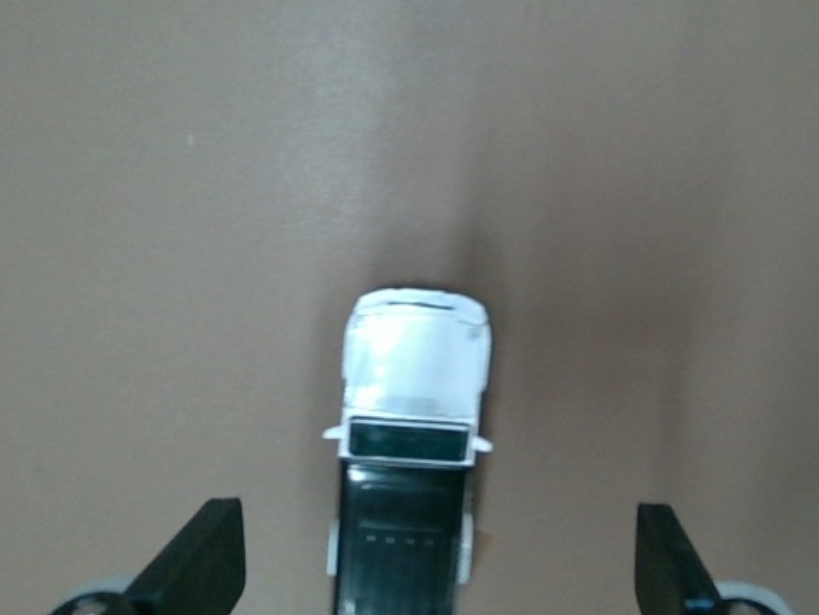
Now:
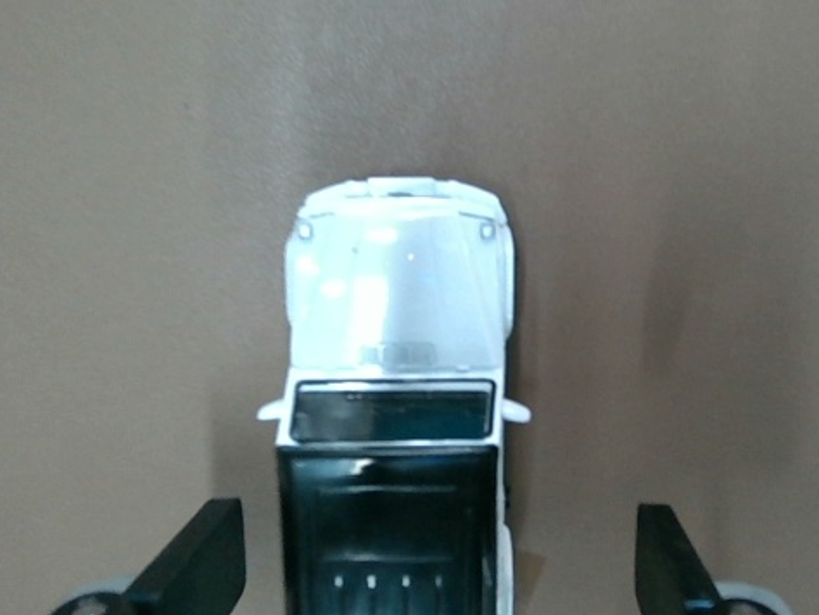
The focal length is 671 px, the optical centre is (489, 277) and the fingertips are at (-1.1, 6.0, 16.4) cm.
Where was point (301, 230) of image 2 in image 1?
[356, 322]
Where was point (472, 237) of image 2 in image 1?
[464, 336]
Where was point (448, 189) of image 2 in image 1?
[452, 300]
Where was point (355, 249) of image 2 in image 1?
[389, 338]
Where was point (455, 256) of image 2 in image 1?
[452, 346]
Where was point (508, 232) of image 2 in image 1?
[488, 329]
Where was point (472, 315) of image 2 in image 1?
[459, 383]
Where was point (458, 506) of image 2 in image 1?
[444, 500]
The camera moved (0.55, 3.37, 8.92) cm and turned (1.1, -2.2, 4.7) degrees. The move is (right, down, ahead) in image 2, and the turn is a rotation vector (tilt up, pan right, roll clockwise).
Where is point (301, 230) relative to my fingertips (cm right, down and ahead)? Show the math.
Same point in image 1: (356, 322)
Lens distortion: small
Corrected for the turn = (356, 322) rotated by (-1.1, 2.2, -4.7) degrees = (387, 344)
Shift in y = 344 - 230 = 114 px
Pixels from centre = 344 - 277 = 67 px
Depth = (focal length × move down - pixels from centre × move ahead) / shift = (671 × 3.37 - 67 × 8.92) / 114 = (2261.27 - 597.64) / 114 = 1663.63 / 114 = 14.6 cm
Right of the camera = (x - centre x) × depth / focal length = (301 - 489) × 14.6 / 671 = -4.1 cm
Down from the camera = (y - centre y) × depth / focal length = (230 - 277) × 14.6 / 671 = -1.0 cm
From the fingertips = (right, down, depth) - fingertips = (-4.1, -1.0, 14.6) - (-1.1, 6.0, 16.4) = (-3.0, -7.0, -1.8) cm
If I closed now, would that point be between the fingertips? no
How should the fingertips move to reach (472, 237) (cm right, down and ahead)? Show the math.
Same point in image 1: (464, 336)
Lens distortion: small
Corrected for the turn = (464, 336) rotated by (-1.1, 2.2, -4.7) degrees = (495, 350)
Shift in y = 350 - 237 = 113 px
Pixels from centre = 350 - 277 = 73 px
Depth = (focal length × move down - pixels from centre × move ahead) / shift = (671 × 3.37 - 73 × 8.92) / 113 = (2261.27 - 651.16) / 113 = 1610.11 / 113 = 14.2 cm
Right of the camera = (x - centre x) × depth / focal length = (472 - 489) × 14.2 / 671 = -0.4 cm
Down from the camera = (y - centre y) × depth / focal length = (237 - 277) × 14.2 / 671 = -0.8 cm
From the fingertips = (right, down, depth) - fingertips = (-0.4, -0.8, 14.2) - (-1.1, 6.0, 16.4) = (0.7, -6.8, -2.2) cm
If I closed now, would that point be between the fingertips? no
